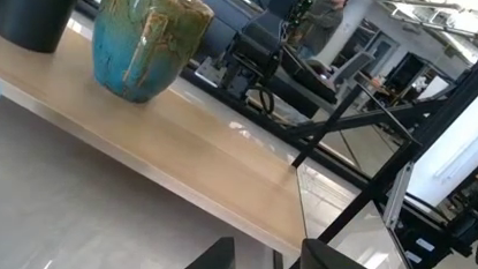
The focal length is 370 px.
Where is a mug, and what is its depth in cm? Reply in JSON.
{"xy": [146, 35], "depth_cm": 33.0}
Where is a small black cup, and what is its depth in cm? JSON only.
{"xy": [37, 5], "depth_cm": 33.9}
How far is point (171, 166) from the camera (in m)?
0.328
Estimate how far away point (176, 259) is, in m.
0.294
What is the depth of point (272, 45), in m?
0.671
